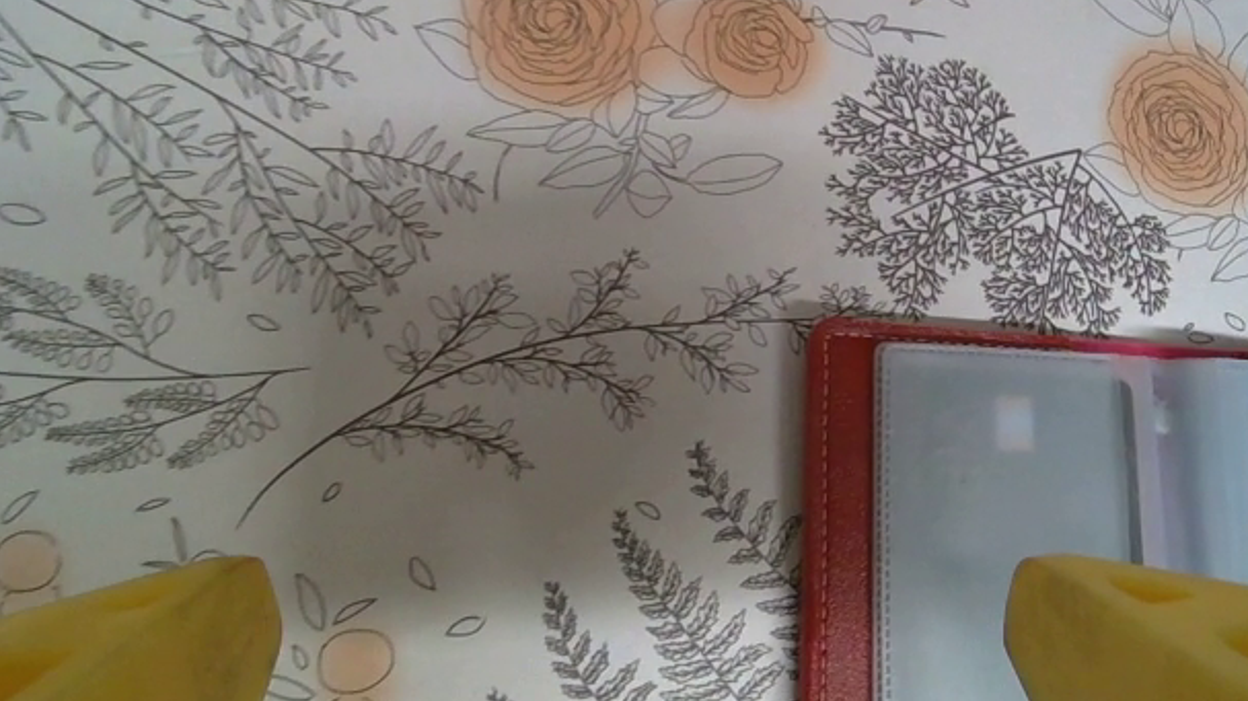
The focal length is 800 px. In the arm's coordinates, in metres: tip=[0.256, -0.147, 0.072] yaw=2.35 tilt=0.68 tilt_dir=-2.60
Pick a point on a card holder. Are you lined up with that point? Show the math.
Card holder: pixel (1010, 480)
Going straight down, the gripper lands at: (611, 541)
Error right in the picture ≈ 0.077 m
Error up in the picture ≈ 0.010 m
Picture right, in the arm's axes = (cos(yaw), sin(yaw)) = (cos(2.35), sin(2.35)) = (-0.703, 0.711)
Picture up, in the arm's axes = (-sin(yaw), cos(yaw)) = (-0.711, -0.703)
Move = error right × picture right + error up × picture up = 0.077 × (-0.703, 0.711) + 0.010 × (-0.711, -0.703) = (-0.061, 0.048) m
Goal = tip + move = (0.256, -0.147) + (-0.061, 0.048) = (0.195, -0.099) m
Length of the move = √((-0.061)² + 0.048²) = 0.078 m
Lined up (within 0.02 m)? 0.078 ≥ 0.02, so no
